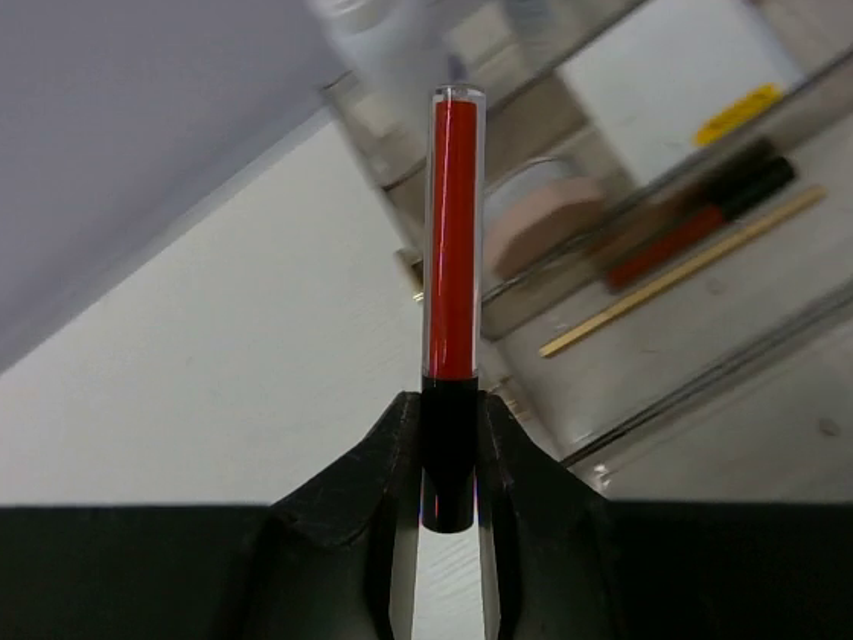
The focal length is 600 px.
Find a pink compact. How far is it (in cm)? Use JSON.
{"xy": [544, 212], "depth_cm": 26.5}
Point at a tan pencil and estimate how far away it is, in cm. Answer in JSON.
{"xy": [683, 273], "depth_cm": 29.7}
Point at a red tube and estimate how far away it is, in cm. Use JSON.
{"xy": [454, 235], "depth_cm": 12.4}
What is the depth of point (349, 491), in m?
0.086
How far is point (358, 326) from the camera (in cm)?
36.5
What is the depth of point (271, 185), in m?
0.416
